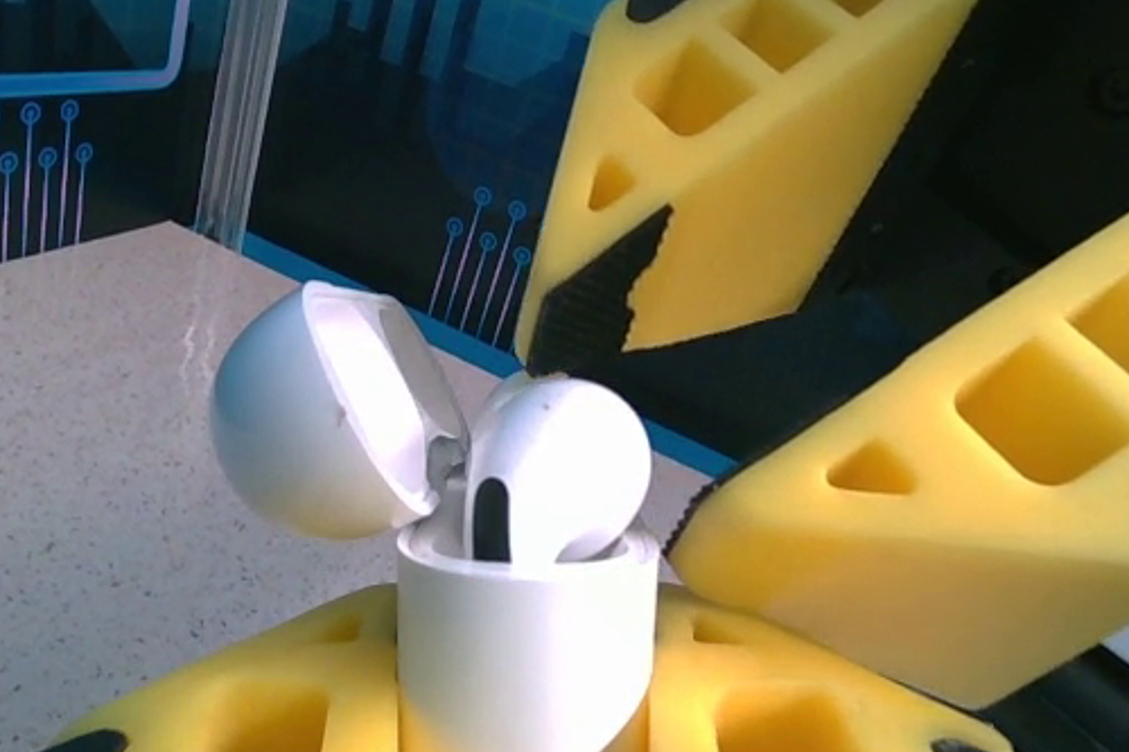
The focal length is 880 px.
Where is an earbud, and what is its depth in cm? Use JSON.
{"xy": [561, 461], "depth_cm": 7.0}
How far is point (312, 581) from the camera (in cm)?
50.0
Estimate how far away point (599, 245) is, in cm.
8.5
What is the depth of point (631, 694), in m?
0.065
